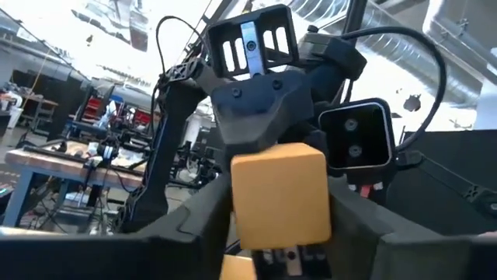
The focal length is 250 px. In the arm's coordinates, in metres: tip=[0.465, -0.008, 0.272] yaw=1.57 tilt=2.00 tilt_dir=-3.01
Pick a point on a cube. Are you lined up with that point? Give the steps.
Cube: pixel (280, 194)
Where the gripper would land, going straight down: (273, 186)
Gap right in the picture ≈ 0.000 m
Gap up in the picture ≈ -0.027 m
Picture right, in the arm's axes = (cos(yaw), sin(yaw)) = (cos(1.57), sin(1.57)) = (0.001, 1.000)
Picture up, in the arm's axes = (-sin(yaw), cos(yaw)) = (-1.000, 0.001)
Move = gap right × picture right + gap up × picture up = 0.000 × (0.001, 1.000) + (-0.027) × (-1.000, 0.001) = (0.027, 0.000) m
Target = tip + move = (0.465, -0.008) + (0.027, 0.000) = (0.492, -0.008) m
Length of the move = √(0.027² + 0.000²) = 0.027 m
Lined up (within 0.02 m)? 0.027 ≥ 0.02, so no
